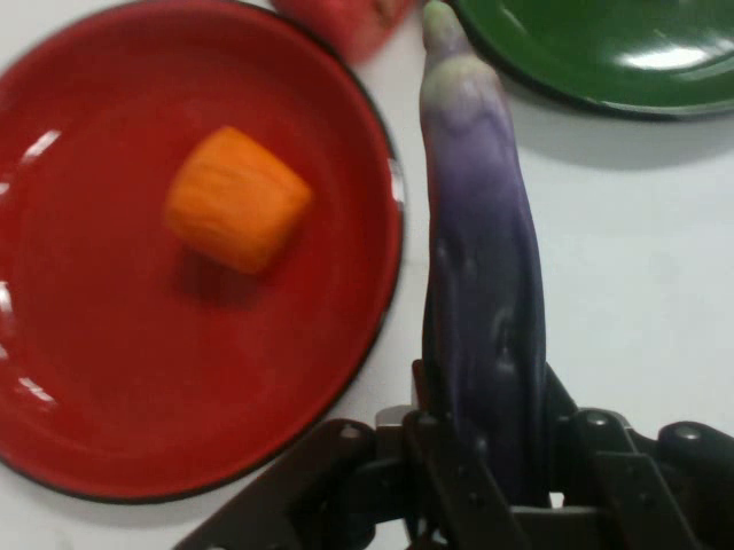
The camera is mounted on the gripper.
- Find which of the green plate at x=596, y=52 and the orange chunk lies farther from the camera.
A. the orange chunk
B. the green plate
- B
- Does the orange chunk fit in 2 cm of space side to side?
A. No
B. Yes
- A
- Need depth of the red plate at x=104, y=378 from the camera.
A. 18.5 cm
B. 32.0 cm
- B
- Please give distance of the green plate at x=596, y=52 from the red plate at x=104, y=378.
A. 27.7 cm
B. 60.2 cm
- A
